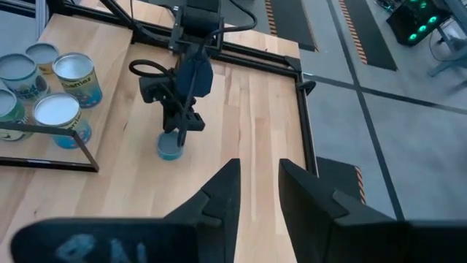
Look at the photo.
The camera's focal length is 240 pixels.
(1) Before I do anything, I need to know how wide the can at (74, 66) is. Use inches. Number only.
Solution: 2.7
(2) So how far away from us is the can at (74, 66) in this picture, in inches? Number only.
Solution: 17.9
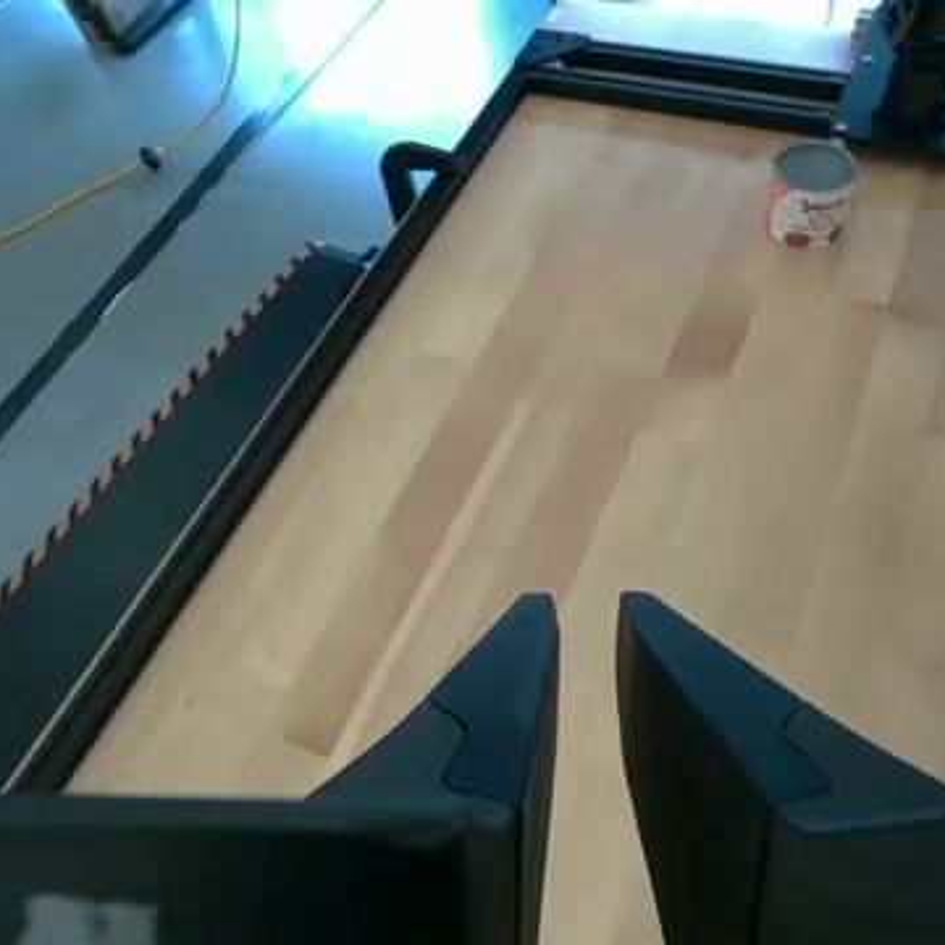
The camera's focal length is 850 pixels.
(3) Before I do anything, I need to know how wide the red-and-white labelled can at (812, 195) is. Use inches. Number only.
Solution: 2.4
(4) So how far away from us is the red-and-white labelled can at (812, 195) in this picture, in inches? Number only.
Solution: 25.7
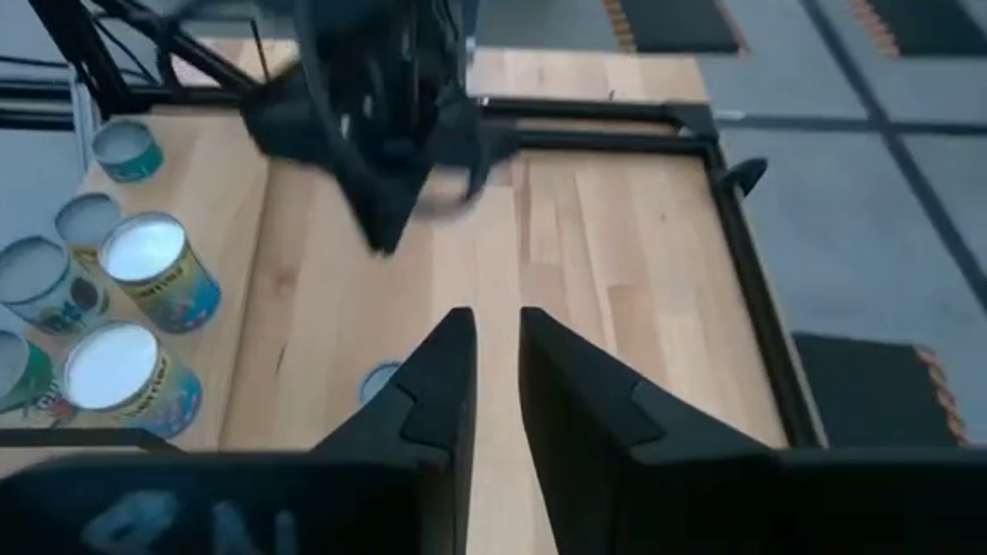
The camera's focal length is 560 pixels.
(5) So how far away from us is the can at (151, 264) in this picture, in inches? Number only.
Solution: 17.3
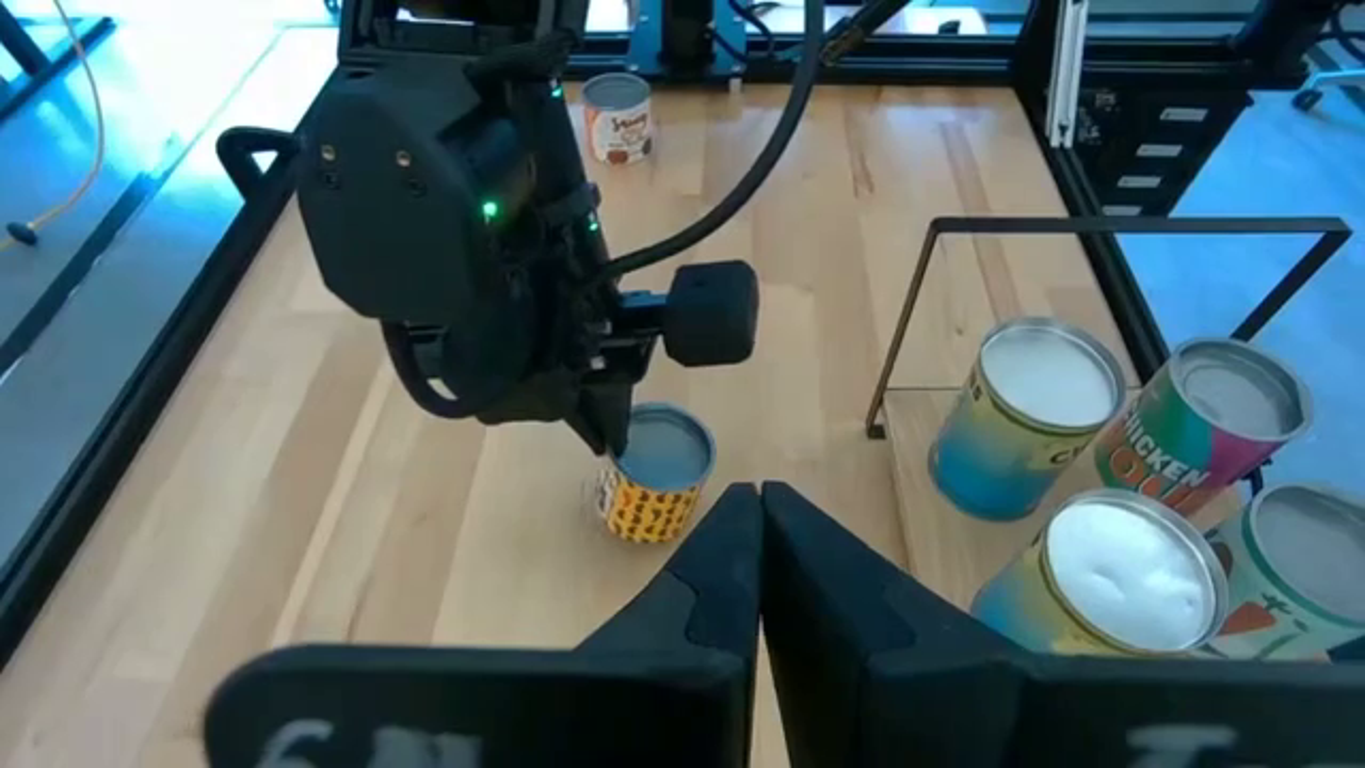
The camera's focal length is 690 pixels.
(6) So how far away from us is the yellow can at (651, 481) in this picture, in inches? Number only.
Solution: 15.8
